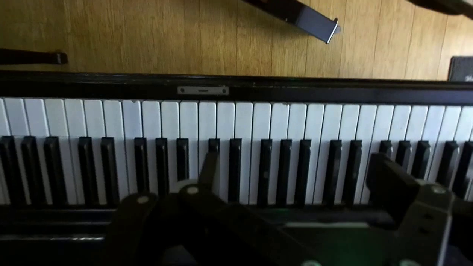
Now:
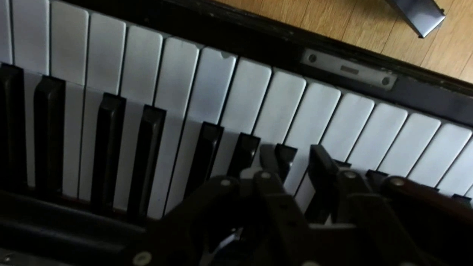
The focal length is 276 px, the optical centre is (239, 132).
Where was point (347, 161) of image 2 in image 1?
[216, 137]
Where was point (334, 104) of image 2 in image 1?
[196, 109]
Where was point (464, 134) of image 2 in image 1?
[267, 105]
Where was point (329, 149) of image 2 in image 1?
[204, 133]
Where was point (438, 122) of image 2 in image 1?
[251, 104]
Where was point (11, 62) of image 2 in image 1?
[28, 134]
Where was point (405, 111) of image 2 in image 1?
[233, 103]
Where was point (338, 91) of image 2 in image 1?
[195, 102]
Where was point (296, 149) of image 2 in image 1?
[187, 139]
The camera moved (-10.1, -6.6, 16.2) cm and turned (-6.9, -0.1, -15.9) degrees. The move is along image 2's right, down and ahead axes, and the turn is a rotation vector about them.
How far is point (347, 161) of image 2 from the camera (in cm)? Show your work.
Same point in image 1: (216, 137)
Lens distortion: small
With the camera's turn undone = (216, 137) rotated by (6.9, 0.1, 15.9) degrees = (220, 98)
Parallax in x = 220 - 347 = -127 px
Pixels from centre = 220 - 239 = -19 px
Depth = (focal length · move right - pixels from centre · move ahead) / parallax = (276 · (-10.1) - (-19) · 16.2) / (-127) = (-2787.6 - (-307.8)) / (-127) = -2479.8 / (-127) = 19.5 cm
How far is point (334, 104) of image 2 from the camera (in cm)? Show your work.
Same point in image 1: (196, 109)
Lens distortion: small
With the camera's turn undone = (196, 109) rotated by (6.9, 0.1, 15.9) degrees = (208, 64)
Parallax in x = 208 - 334 = -126 px
Pixels from centre = 208 - 239 = -31 px
Depth = (focal length · move right - pixels from centre · move ahead) / parallax = (276 · (-10.1) - (-31) · 16.2) / (-126) = (-2787.6 - (-502.2)) / (-126) = -2285.4 / (-126) = 18.1 cm
